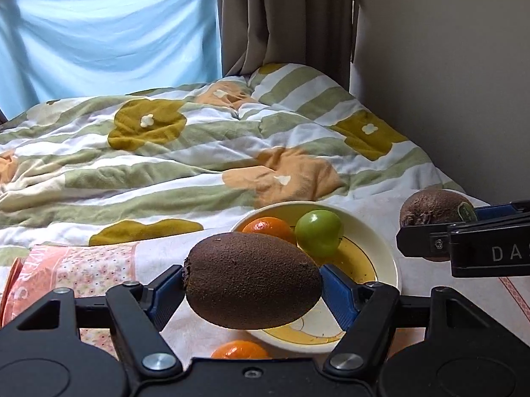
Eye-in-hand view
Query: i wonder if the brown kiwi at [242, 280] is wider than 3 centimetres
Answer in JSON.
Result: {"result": true}
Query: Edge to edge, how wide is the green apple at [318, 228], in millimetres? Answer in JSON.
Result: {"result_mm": 54}
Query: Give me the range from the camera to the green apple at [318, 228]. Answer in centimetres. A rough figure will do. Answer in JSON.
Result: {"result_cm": 34}
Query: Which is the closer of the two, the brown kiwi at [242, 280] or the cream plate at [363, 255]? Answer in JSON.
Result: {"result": "brown kiwi"}
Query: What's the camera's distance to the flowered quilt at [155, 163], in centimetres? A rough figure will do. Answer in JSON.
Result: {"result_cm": 82}
